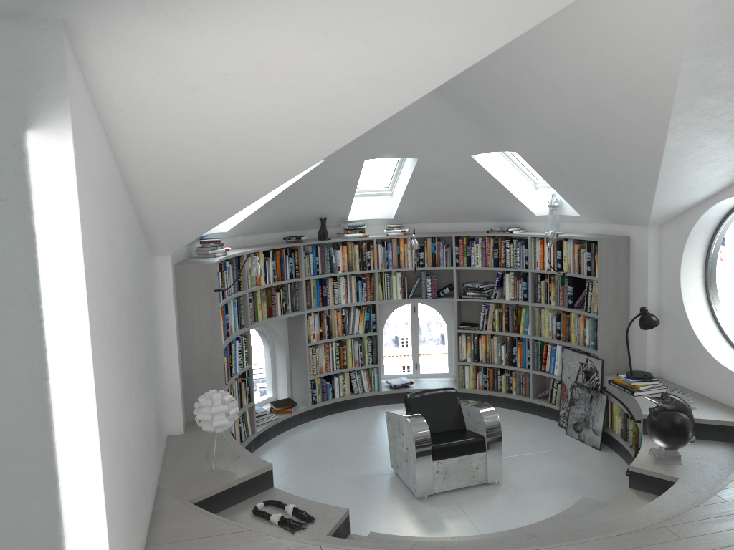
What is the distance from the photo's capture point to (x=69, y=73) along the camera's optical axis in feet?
7.90

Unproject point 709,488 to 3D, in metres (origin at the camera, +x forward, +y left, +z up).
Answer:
(4.31, -2.33, -1.58)

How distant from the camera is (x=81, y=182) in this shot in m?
2.50

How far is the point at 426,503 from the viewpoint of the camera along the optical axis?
5302 millimetres

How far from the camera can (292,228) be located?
7.34 m

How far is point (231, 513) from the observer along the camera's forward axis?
423cm

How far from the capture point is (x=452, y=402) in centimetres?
595

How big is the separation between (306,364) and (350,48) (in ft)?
16.4

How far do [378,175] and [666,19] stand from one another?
17.6m

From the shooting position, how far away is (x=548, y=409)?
7053 millimetres

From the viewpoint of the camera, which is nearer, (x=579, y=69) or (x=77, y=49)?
(x=77, y=49)

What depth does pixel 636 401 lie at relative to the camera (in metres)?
5.57

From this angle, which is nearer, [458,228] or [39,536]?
[39,536]

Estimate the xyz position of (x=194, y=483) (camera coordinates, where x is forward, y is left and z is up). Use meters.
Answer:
(4.29, 1.16, -1.54)

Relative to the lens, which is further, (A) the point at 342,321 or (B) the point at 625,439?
(A) the point at 342,321

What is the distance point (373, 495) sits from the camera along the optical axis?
5.46m

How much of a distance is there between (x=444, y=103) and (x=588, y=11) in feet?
8.38

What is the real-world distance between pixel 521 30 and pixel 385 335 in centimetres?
3056

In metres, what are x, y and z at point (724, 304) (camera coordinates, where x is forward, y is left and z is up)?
(21.86, -12.30, -1.68)

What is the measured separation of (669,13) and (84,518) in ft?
11.0

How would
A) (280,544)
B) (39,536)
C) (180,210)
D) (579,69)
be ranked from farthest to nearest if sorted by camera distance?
(180,210) > (579,69) > (280,544) > (39,536)

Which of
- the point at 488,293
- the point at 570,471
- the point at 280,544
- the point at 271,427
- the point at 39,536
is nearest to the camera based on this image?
the point at 39,536

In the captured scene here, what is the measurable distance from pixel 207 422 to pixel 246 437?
201 centimetres
